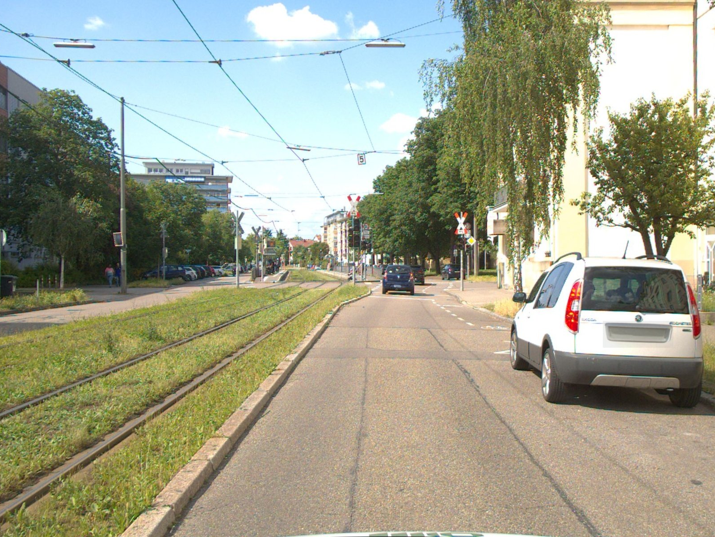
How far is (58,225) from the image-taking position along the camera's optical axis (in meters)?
41.2

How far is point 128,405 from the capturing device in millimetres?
7747

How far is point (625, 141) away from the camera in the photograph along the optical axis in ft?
79.9

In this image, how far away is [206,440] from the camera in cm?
601

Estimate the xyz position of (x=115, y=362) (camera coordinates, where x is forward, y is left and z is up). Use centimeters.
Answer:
(1126, 372, -137)

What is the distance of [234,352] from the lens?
41.6ft

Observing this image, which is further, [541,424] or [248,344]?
[248,344]

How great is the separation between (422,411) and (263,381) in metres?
2.33

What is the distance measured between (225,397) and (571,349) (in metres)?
3.85

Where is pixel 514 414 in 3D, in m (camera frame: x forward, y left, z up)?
(7.45, -1.63, -1.44)

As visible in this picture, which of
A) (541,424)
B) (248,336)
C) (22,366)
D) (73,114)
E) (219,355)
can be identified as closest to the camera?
(541,424)

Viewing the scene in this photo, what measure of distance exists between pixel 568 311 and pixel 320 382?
3339 millimetres

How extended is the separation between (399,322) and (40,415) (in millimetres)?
12640

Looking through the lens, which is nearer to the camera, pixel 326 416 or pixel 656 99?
pixel 326 416

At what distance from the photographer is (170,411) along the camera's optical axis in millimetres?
7554

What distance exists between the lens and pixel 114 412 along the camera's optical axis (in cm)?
752

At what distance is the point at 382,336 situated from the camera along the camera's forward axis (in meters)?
15.3

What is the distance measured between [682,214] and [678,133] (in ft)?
9.20

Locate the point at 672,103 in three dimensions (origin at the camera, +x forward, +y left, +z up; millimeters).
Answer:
(24727, -10983, 5483)

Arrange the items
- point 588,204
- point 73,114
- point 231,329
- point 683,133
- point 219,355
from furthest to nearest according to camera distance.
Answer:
point 73,114 > point 588,204 > point 683,133 > point 231,329 > point 219,355

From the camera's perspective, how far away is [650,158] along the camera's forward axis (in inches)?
907

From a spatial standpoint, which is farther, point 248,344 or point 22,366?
point 248,344

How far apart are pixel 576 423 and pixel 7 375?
7.54 metres
